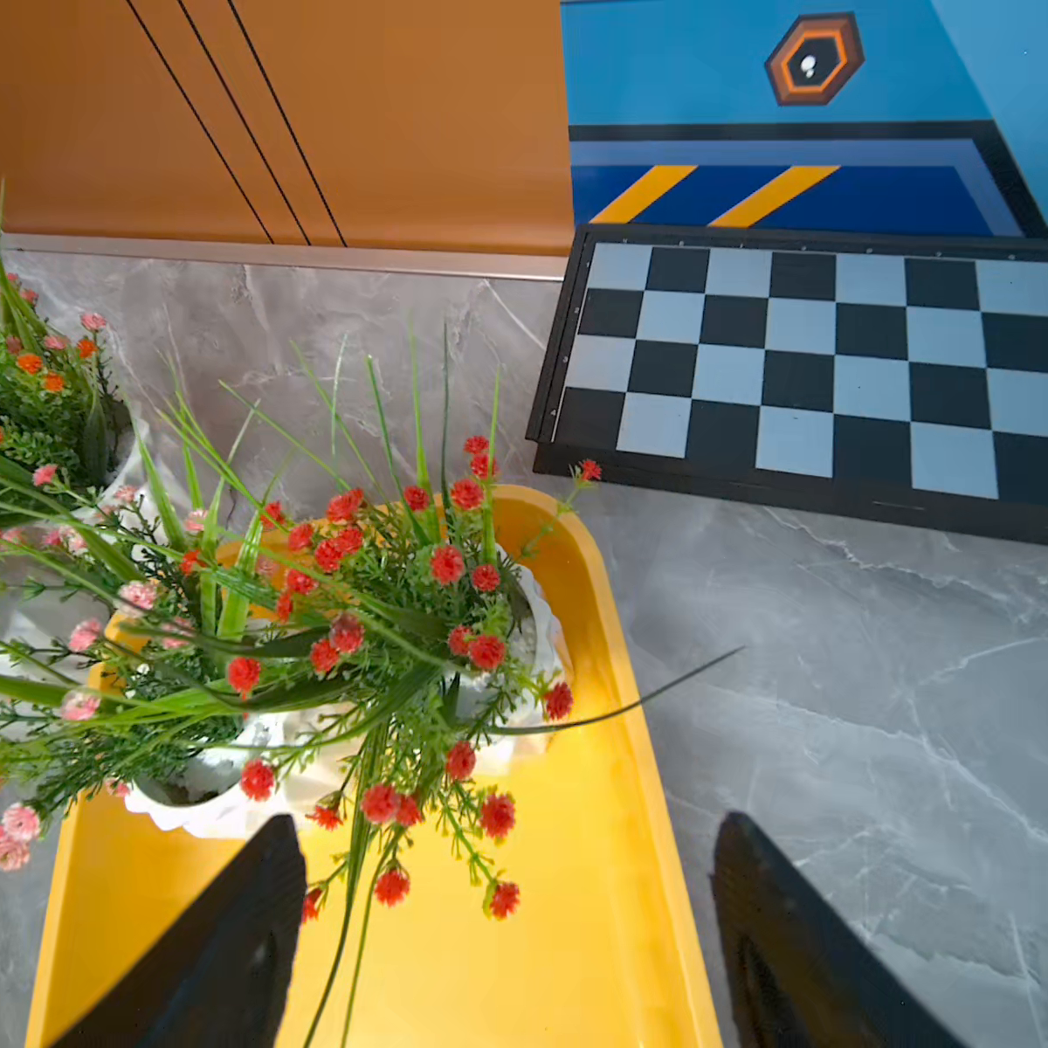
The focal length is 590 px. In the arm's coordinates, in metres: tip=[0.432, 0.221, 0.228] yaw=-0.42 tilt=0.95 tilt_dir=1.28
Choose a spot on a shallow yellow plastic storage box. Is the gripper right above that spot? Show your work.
Shallow yellow plastic storage box: pixel (586, 969)
Going straight down, the gripper lands at: (586, 841)
Gap right in the image ≈ -0.002 m
Gap up in the image ≈ -0.046 m
Image right, in the arm's axes = (cos(yaw), sin(yaw)) = (cos(-0.42), sin(-0.42)) = (0.913, -0.408)
Image up, in the arm's axes = (-sin(yaw), cos(yaw)) = (0.408, 0.913)
Move = gap right × image right + gap up × image up = -0.002 × (0.913, -0.408) + (-0.046) × (0.408, 0.913) = (-0.021, -0.041) m
Target = tip + move = (0.432, 0.221) + (-0.021, -0.041) = (0.411, 0.180) m
Length of the move = √((-0.021)² + (-0.041)²) = 0.046 m
Lined up (within 0.02 m)? 0.046 ≥ 0.02, so no
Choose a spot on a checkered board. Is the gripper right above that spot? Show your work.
Checkered board: pixel (935, 383)
Going straight down, the gripper lands at: (586, 841)
Gap right in the image ≈ 0.193 m
Gap up in the image ≈ 0.197 m
Image right, in the arm's axes = (cos(yaw), sin(yaw)) = (cos(-0.42), sin(-0.42)) = (0.913, -0.408)
Image up, in the arm's axes = (-sin(yaw), cos(yaw)) = (0.408, 0.913)
Move = gap right × image right + gap up × image up = 0.193 × (0.913, -0.408) + 0.197 × (0.408, 0.913) = (0.257, 0.101) m
Target = tip + move = (0.432, 0.221) + (0.257, 0.101) = (0.689, 0.322) m
Length of the move = √(0.257² + 0.101²) = 0.276 m
Lined up (within 0.02 m)? 0.276 ≥ 0.02, so no
